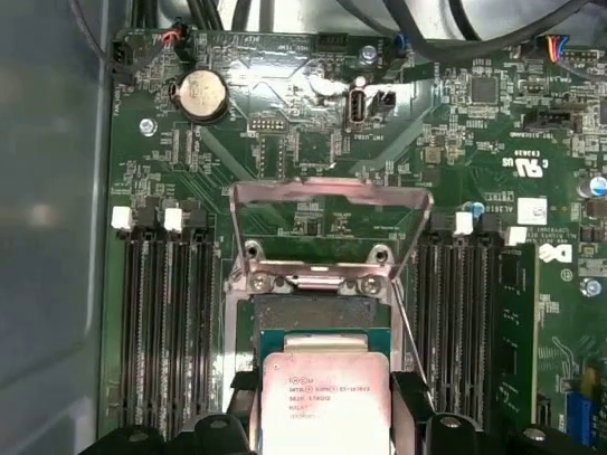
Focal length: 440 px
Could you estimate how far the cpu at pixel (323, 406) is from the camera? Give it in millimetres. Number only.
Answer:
143
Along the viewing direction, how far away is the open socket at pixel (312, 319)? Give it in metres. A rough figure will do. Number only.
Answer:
0.15
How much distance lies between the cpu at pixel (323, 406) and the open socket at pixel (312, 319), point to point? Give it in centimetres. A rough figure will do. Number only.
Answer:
3
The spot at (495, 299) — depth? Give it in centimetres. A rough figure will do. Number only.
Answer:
19
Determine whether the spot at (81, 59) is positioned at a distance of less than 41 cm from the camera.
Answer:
yes
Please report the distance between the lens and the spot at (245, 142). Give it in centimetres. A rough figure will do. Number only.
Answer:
19
